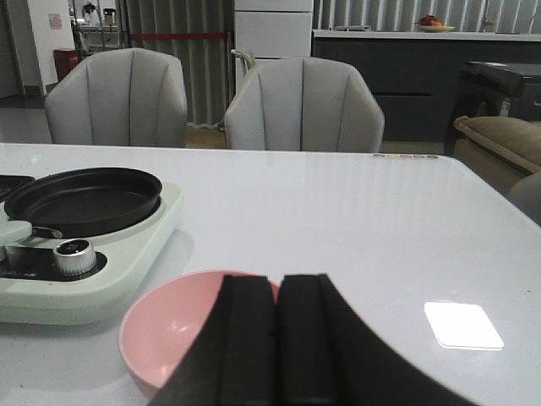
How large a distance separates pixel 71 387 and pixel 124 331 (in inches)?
2.99

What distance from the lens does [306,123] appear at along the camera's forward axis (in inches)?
52.73

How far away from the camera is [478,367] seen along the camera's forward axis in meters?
0.35

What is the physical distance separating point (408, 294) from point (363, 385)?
40.7 centimetres

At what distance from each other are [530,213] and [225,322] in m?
0.74

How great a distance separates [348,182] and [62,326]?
20.39 inches

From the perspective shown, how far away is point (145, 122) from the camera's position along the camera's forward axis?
145.0cm

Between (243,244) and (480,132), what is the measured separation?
1.29 meters

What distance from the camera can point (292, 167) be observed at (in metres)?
0.83

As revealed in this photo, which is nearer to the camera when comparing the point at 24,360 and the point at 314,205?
the point at 24,360

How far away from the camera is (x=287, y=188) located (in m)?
0.72

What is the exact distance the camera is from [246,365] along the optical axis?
0.249 feet

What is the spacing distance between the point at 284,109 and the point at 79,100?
700 millimetres

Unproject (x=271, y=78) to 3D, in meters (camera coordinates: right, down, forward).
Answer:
(0.012, -0.360, 1.306)

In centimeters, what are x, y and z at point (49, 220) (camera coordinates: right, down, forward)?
(-23.9, 3.0, 45.9)

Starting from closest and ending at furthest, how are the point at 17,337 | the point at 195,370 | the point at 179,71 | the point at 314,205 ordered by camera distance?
the point at 195,370 → the point at 17,337 → the point at 314,205 → the point at 179,71

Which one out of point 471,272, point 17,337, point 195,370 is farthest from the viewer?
point 471,272

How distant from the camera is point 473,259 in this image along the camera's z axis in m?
0.52

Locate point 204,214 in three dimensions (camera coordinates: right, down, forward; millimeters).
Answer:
(-94, 32, 622)

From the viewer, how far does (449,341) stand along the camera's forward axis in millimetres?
383

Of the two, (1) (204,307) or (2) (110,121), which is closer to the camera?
(1) (204,307)

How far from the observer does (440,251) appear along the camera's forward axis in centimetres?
53.1

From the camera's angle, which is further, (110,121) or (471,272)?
(110,121)
